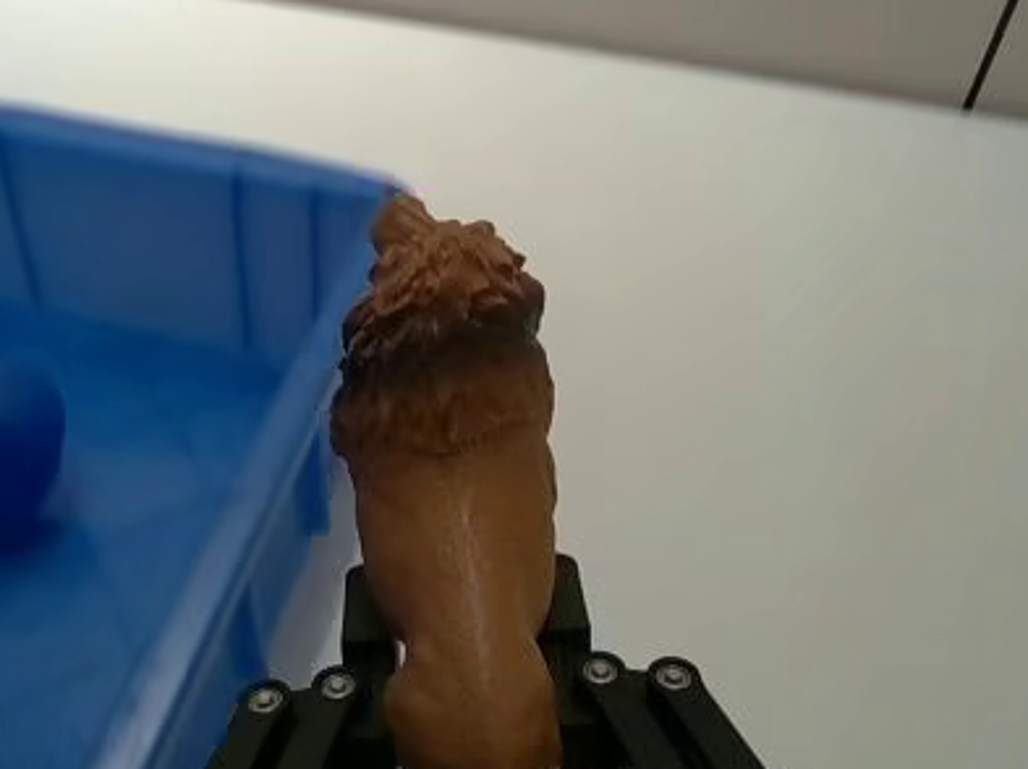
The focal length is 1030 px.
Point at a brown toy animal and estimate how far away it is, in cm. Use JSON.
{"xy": [445, 398], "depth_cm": 15.4}
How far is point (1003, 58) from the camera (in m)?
0.484
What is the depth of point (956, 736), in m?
0.252
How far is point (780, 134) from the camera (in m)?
0.461
